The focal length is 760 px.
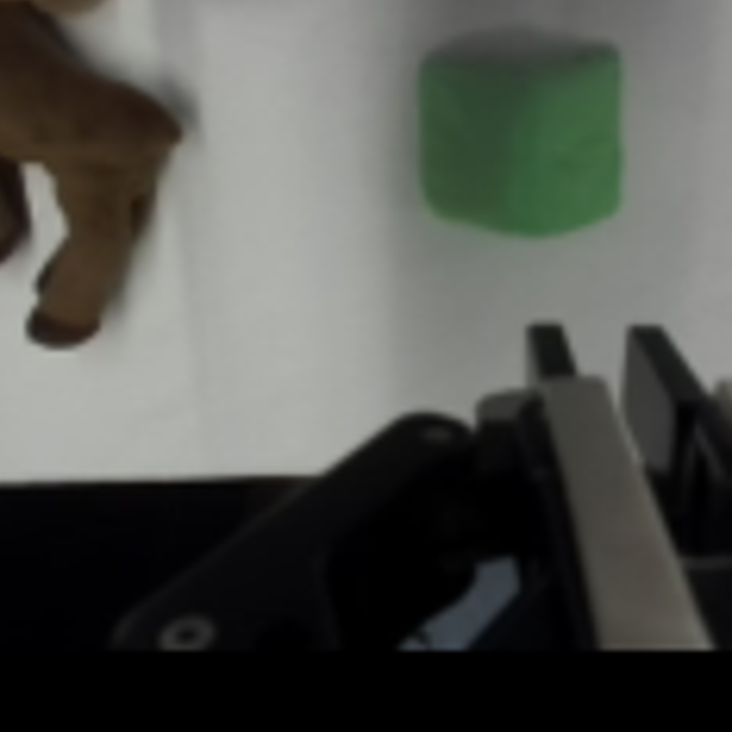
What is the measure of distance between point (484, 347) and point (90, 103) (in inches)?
9.04

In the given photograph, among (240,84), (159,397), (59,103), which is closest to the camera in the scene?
(59,103)

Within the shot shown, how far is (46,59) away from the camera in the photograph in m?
0.327

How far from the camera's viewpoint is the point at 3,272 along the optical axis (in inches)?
16.45

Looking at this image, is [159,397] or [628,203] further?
[159,397]

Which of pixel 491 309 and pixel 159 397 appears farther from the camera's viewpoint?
pixel 159 397

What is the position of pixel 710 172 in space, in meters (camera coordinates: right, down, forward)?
(0.178, -0.099, 0.365)

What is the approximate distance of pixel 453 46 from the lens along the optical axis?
13.68 inches

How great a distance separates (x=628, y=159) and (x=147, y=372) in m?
0.285

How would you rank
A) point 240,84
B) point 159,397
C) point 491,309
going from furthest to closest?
point 159,397, point 491,309, point 240,84

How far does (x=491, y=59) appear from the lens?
34.2cm

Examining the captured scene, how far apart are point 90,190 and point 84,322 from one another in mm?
67

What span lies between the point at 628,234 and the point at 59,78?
0.921ft

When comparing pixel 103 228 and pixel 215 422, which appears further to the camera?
pixel 215 422

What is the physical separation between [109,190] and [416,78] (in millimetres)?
150

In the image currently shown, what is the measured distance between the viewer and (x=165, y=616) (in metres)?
0.085

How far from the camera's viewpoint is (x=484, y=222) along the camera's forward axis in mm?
356

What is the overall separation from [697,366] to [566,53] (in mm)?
192

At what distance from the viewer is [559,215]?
1.129ft

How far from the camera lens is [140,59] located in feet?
1.189

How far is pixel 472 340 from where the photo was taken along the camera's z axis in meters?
0.418

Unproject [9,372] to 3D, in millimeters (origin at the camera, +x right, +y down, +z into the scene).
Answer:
(-194, 1, 445)

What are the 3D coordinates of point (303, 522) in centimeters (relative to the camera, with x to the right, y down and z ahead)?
(-0.7, 1.9, 9.7)
